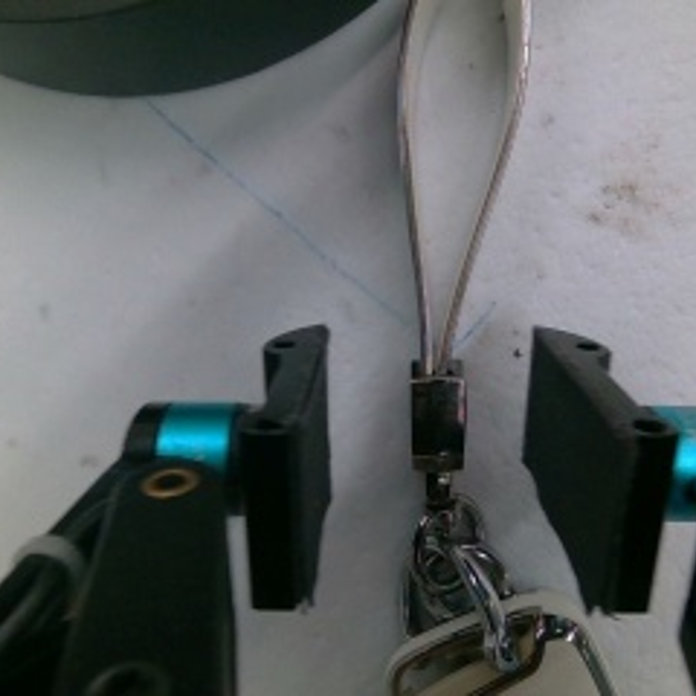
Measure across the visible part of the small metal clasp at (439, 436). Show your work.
Physical size ≈ 2.3 cm
Edge pixels: (439, 375), (439, 506)
Size in the image = 506 - 375 = 131 px
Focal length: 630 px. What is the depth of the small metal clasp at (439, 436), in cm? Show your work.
Depth = focal length × physical size / size in the image = 630 × 2.3 / 131 = 11.1 cm
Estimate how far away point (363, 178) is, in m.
0.119
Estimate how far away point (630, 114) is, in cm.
11.5
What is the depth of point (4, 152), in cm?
12.6
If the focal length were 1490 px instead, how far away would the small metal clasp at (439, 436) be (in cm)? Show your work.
Depth = focal length × physical size / size in the image = 1490 × 2.3 / 131 = 26.2 cm
